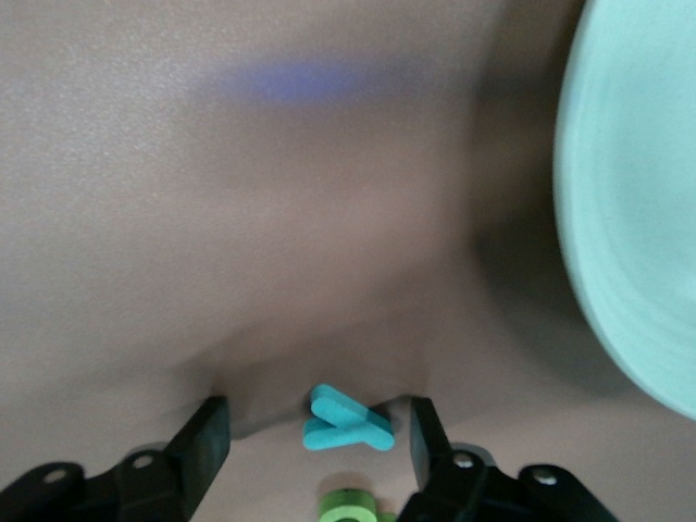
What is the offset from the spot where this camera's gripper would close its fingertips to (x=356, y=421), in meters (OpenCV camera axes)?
(0.013, -0.003, -0.014)

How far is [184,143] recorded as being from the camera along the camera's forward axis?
0.12 metres

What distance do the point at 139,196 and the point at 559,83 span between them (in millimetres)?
124

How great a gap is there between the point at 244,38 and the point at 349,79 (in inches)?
1.15

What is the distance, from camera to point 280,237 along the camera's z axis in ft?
0.42

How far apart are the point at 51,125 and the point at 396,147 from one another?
0.311 ft

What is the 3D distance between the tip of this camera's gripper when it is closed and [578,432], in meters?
0.10

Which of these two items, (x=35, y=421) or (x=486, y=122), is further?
(x=35, y=421)

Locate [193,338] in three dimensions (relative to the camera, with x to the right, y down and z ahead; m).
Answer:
(-0.052, 0.025, 0.139)

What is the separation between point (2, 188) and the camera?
4.66 inches

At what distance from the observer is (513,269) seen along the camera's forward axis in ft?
0.45

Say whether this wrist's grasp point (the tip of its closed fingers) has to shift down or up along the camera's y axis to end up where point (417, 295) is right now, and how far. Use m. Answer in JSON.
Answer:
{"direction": "up", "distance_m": 0.049}

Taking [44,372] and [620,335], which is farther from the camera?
[44,372]

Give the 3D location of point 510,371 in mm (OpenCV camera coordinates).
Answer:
(58, 39, 152)

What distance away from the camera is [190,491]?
0.387ft

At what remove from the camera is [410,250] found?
133 mm

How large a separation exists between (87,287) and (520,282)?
138 mm

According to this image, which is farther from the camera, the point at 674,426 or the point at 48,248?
the point at 674,426

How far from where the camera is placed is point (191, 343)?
14.0 cm

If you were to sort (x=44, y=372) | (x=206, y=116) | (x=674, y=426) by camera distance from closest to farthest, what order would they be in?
1. (x=206, y=116)
2. (x=44, y=372)
3. (x=674, y=426)

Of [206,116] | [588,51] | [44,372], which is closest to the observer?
[588,51]

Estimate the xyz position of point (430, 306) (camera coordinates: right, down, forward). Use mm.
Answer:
(26, 14, 140)

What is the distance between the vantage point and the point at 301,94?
11.4 cm

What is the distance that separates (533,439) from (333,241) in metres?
0.11

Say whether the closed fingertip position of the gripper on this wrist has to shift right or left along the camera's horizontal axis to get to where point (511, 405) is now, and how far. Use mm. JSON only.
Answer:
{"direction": "right", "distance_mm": 71}

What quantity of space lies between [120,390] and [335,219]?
96mm

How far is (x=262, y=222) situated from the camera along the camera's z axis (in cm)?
12.7
